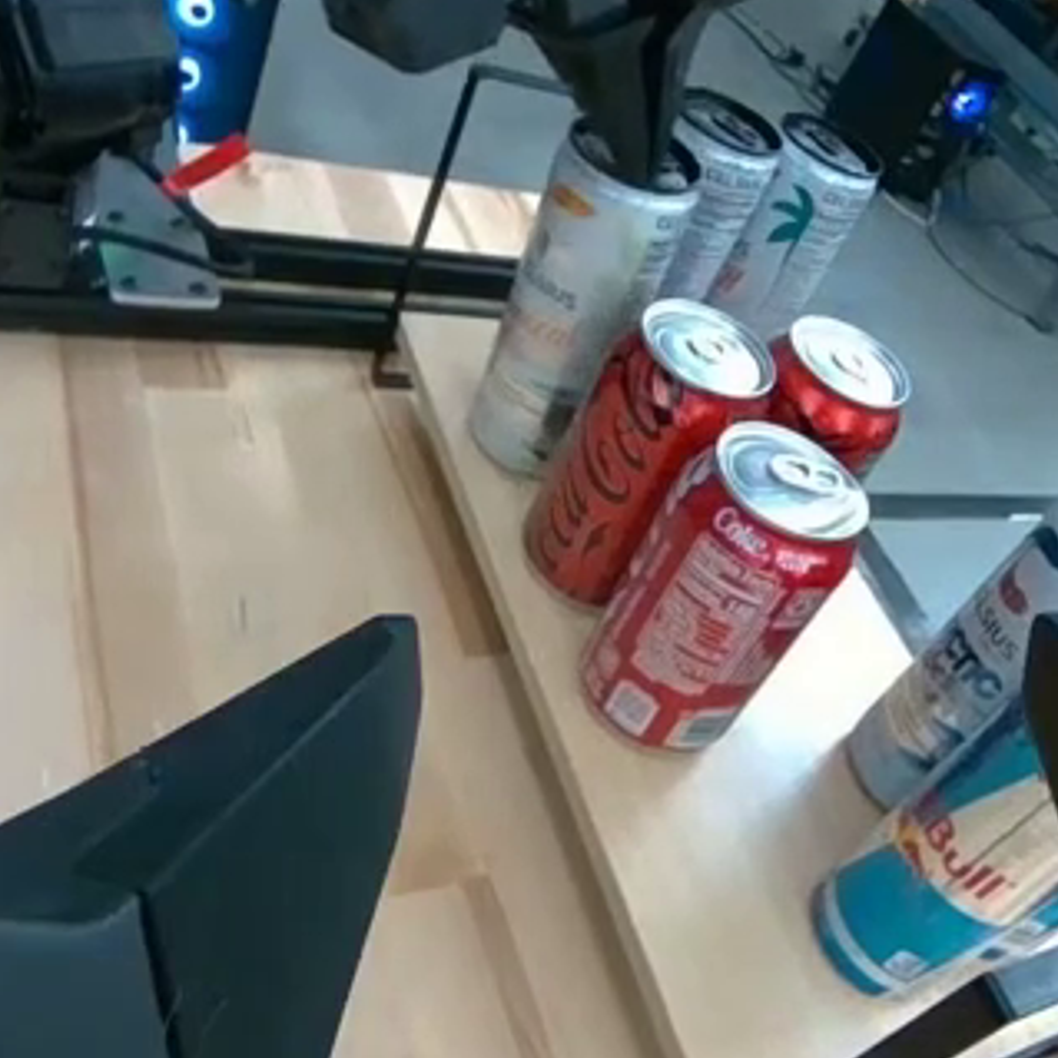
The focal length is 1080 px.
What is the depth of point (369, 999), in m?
0.35
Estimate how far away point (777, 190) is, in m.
0.51
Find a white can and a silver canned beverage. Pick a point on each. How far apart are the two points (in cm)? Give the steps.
White can: at (731, 140), depth ≈ 46.8 cm
Silver canned beverage: at (605, 233), depth ≈ 41.4 cm
Gap in the image plane ≈ 7.5 cm
Depth gap = 46.8 - 41.4 = 5.4 cm
Total distance = √(gap in the image plane² + depth gap²) = √(7.5² + 5.4²) = 9.2 cm
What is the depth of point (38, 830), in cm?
6.5
